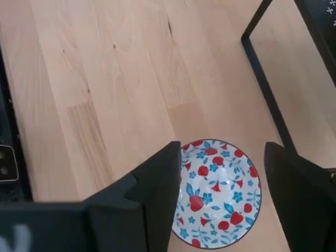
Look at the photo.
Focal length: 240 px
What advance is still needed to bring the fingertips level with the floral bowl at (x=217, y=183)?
Along the tool axis, the floral bowl at (x=217, y=183) sits beyond the tool tip by 0.179 meters.
